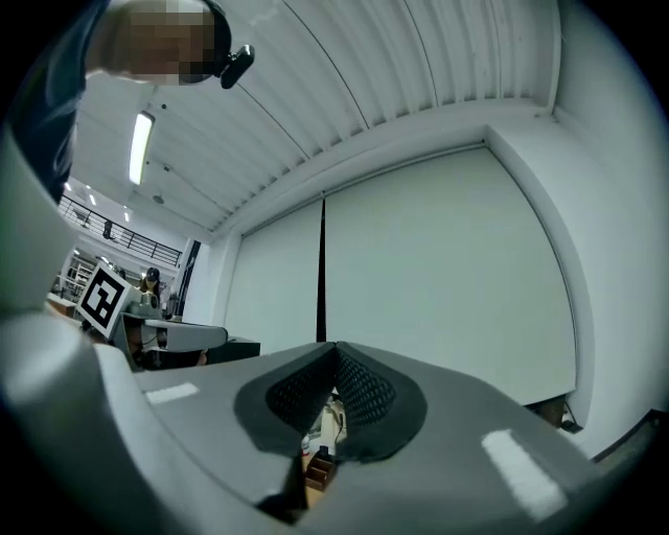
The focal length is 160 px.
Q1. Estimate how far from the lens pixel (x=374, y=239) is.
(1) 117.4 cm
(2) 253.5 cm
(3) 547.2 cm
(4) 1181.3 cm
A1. (1) 117.4 cm

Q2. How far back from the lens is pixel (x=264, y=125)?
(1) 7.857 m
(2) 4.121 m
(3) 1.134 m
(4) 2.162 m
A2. (3) 1.134 m

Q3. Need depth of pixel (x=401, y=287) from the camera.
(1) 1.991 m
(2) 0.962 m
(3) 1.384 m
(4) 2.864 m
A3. (2) 0.962 m

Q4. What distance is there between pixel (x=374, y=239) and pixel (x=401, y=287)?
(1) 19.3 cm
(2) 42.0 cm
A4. (2) 42.0 cm

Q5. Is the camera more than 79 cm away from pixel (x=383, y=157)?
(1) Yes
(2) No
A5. (1) Yes

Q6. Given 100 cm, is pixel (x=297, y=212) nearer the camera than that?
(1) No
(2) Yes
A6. (1) No

